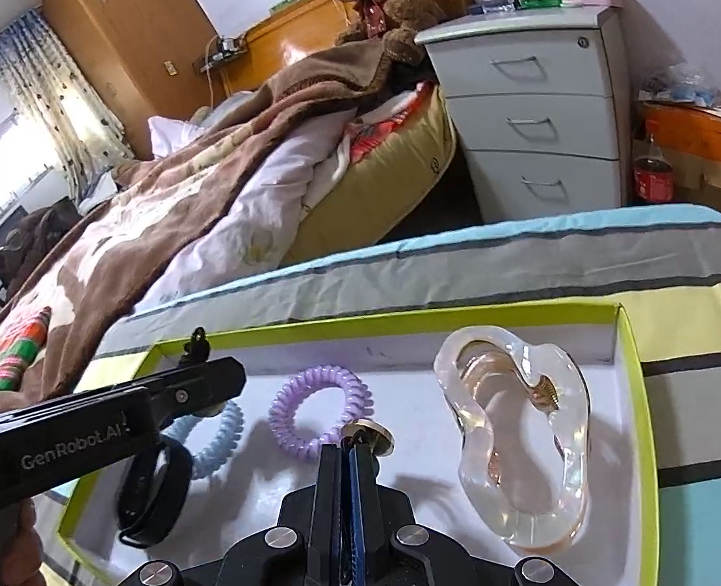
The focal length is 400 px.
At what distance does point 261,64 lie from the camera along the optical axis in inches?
65.18

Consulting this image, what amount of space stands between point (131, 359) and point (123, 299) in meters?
0.282

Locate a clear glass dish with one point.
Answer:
(523, 434)

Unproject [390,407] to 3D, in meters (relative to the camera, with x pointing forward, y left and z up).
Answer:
(0.178, -0.014, -0.052)

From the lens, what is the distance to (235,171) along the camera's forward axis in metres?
0.823

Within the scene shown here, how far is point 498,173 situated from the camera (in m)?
0.893

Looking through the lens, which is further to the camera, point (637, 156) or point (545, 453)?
point (637, 156)

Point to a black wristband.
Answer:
(152,493)

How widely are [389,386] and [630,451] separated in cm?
11.4

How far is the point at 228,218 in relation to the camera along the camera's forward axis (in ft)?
1.956

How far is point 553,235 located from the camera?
0.738ft

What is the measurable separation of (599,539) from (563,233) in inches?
6.93

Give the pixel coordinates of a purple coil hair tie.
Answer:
(321,405)

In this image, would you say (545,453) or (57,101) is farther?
(57,101)

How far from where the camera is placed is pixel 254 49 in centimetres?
160.2

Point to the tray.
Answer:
(636, 415)

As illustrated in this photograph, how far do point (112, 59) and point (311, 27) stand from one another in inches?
43.30

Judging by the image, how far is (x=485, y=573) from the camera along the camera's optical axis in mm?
64

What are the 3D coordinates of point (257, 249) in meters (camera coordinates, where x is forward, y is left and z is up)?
(0.598, 0.156, 0.069)

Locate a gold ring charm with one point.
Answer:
[373, 431]

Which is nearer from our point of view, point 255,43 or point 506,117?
point 506,117

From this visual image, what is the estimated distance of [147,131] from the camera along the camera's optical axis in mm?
1924
